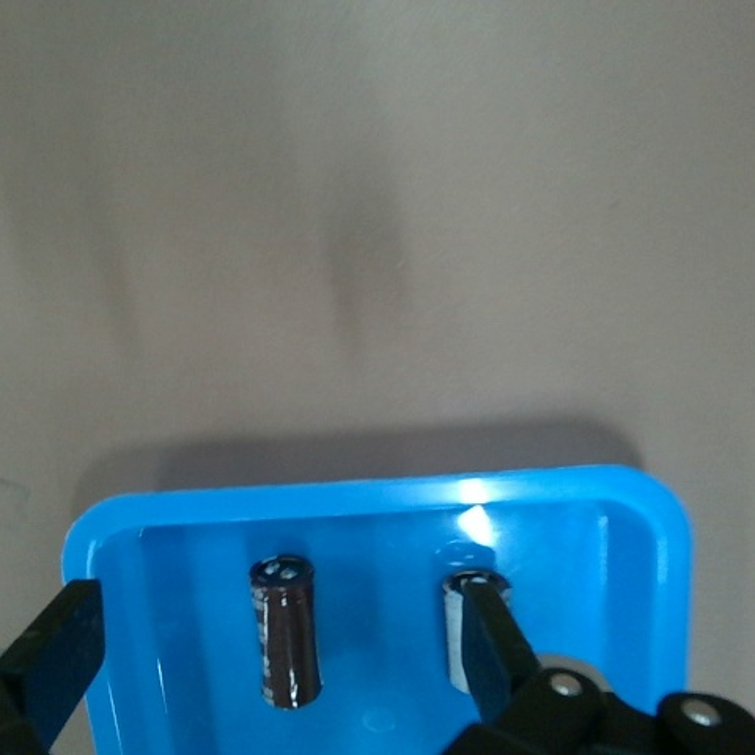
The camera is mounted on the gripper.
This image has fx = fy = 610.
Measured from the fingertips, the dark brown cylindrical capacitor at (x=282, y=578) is 0.103 meters away.
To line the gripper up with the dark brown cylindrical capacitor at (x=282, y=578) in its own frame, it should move 0.007 meters to the left and 0.031 meters down.
